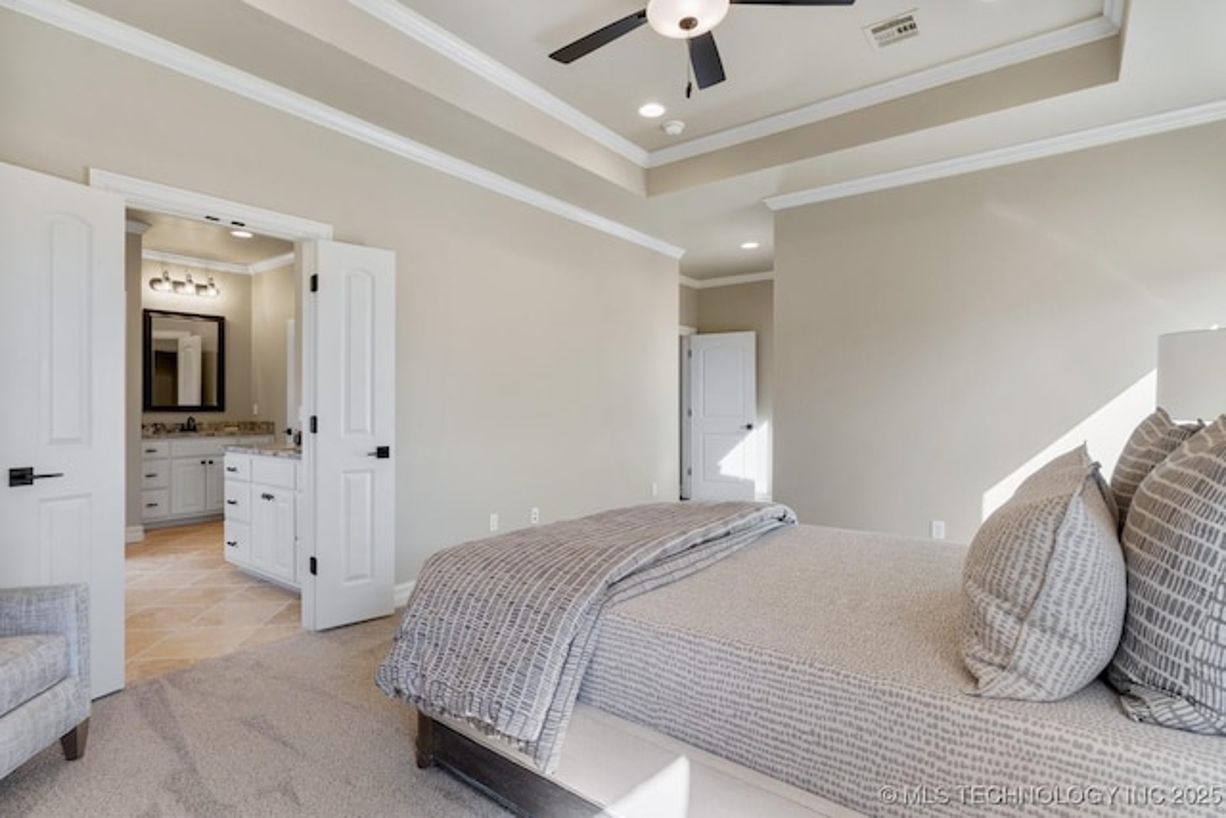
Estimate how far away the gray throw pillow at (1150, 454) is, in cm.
141.5
